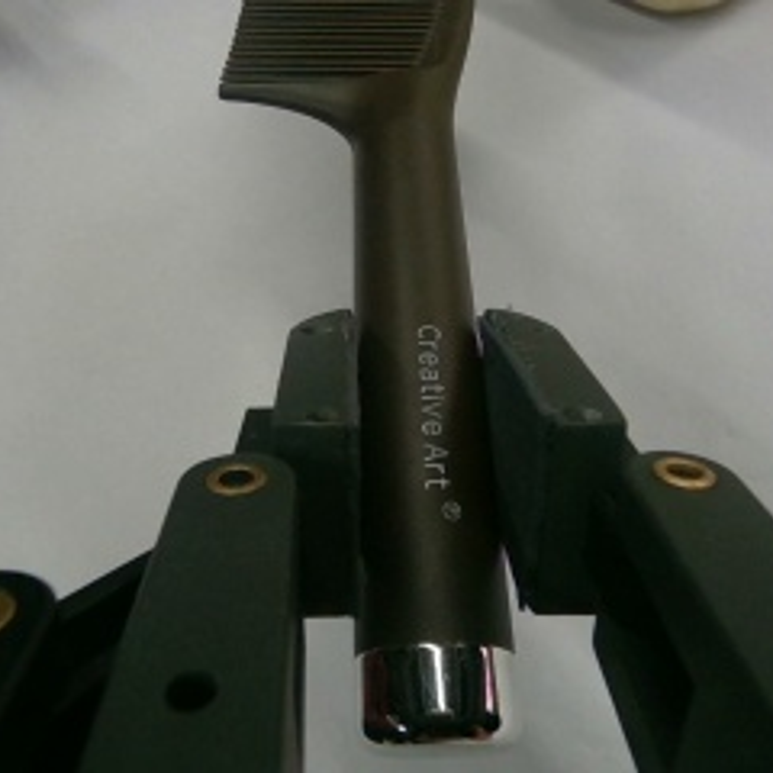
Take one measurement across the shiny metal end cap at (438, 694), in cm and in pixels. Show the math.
Real size ≈ 1.5 cm
Edges: (362, 694), (504, 694)
Apparent size = 504 - 362 = 142 px
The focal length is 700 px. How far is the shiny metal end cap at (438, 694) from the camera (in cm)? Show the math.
Distance = focal length * real size / apparent size = 700 * 1.5 / 142 = 7.4 cm
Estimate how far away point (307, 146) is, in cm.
23.6
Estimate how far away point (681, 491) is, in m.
0.068
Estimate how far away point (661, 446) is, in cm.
15.6
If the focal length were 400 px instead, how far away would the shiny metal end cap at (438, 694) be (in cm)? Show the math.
Distance = focal length * real size / apparent size = 400 * 1.5 / 142 = 4.2 cm
